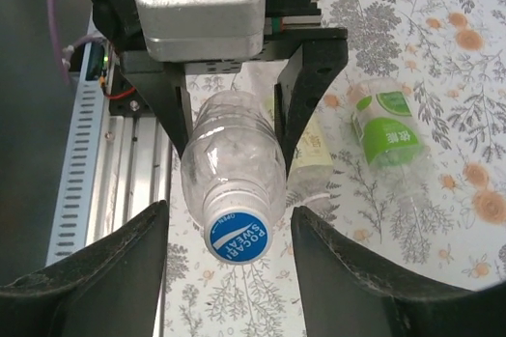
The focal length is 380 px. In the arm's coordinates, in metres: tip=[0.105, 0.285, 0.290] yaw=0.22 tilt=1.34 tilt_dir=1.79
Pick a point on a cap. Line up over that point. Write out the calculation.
Cap: pixel (239, 236)
Going straight down, the gripper lands at: (229, 218)
Error right in the image ≈ 0.005 m
Error up in the image ≈ -0.005 m
Image right, in the arm's axes = (cos(yaw), sin(yaw)) = (cos(0.22), sin(0.22)) = (0.976, 0.218)
Image up, in the arm's axes = (-sin(yaw), cos(yaw)) = (-0.218, 0.976)
Move = error right × image right + error up × image up = 0.005 × (0.976, 0.218) + (-0.005) × (-0.218, 0.976) = (0.006, -0.004) m
Target = tip + move = (0.105, 0.285) + (0.006, -0.004) = (0.111, 0.281) m
Distance to move = √(0.006² + (-0.004)²) = 0.007 m
Already lined up (within 0.02 m)? 0.007 < 0.02, so yes
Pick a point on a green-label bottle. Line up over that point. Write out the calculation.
Green-label bottle: pixel (388, 133)
Going straight down, the gripper lands at: (229, 218)
Error right in the image ≈ 0.177 m
Error up in the image ≈ 0.173 m
Image right, in the arm's axes = (cos(yaw), sin(yaw)) = (cos(0.22), sin(0.22)) = (0.976, 0.218)
Image up, in the arm's axes = (-sin(yaw), cos(yaw)) = (-0.218, 0.976)
Move = error right × image right + error up × image up = 0.177 × (0.976, 0.218) + 0.173 × (-0.218, 0.976) = (0.135, 0.207) m
Target = tip + move = (0.105, 0.285) + (0.135, 0.207) = (0.240, 0.492) m
Distance to move = √(0.135² + 0.207²) = 0.247 m
Already lined up (within 0.02 m)? 0.247 ≥ 0.02, so no
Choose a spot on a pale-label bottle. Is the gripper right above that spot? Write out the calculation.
Pale-label bottle: pixel (311, 145)
Going straight down, the gripper lands at: (229, 218)
Error right in the image ≈ 0.090 m
Error up in the image ≈ 0.159 m
Image right, in the arm's axes = (cos(yaw), sin(yaw)) = (cos(0.22), sin(0.22)) = (0.976, 0.218)
Image up, in the arm's axes = (-sin(yaw), cos(yaw)) = (-0.218, 0.976)
Move = error right × image right + error up × image up = 0.090 × (0.976, 0.218) + 0.159 × (-0.218, 0.976) = (0.053, 0.175) m
Target = tip + move = (0.105, 0.285) + (0.053, 0.175) = (0.158, 0.460) m
Distance to move = √(0.053² + 0.175²) = 0.183 m
Lined up (within 0.02 m)? 0.183 ≥ 0.02, so no
